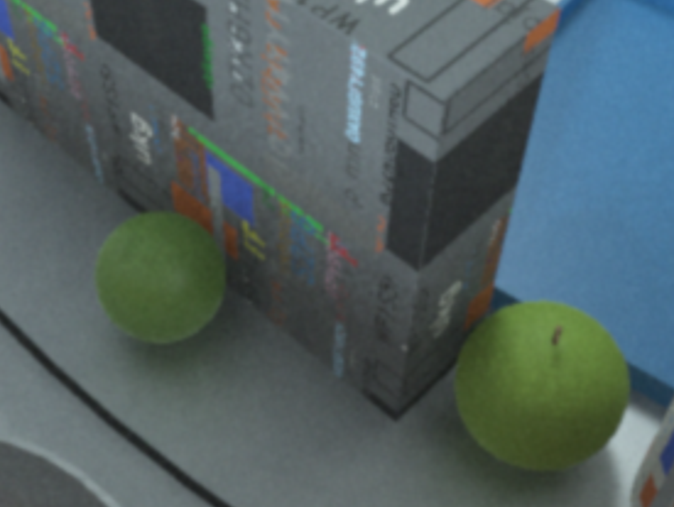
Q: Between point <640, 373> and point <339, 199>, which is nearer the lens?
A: point <339, 199>
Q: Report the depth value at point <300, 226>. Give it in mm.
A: 467
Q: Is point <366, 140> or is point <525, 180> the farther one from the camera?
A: point <525, 180>
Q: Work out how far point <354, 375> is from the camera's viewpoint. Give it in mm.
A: 514
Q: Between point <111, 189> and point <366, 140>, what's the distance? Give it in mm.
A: 219
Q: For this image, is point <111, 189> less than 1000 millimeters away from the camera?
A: yes
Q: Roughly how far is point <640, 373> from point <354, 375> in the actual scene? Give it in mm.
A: 119
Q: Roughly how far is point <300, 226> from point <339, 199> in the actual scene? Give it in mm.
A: 38
